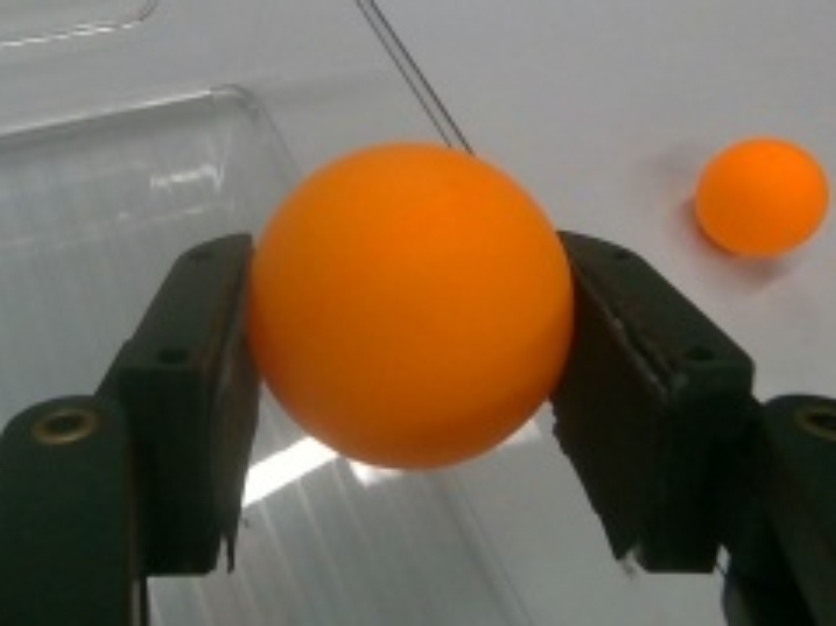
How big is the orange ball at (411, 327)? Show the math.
Physical span ≈ 3.4 cm
Endpoints: (411, 145), (411, 466)
Apparent span = 466 - 145 = 321 px
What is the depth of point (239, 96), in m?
0.26
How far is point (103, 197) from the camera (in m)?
0.23
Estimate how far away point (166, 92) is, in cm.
25.6
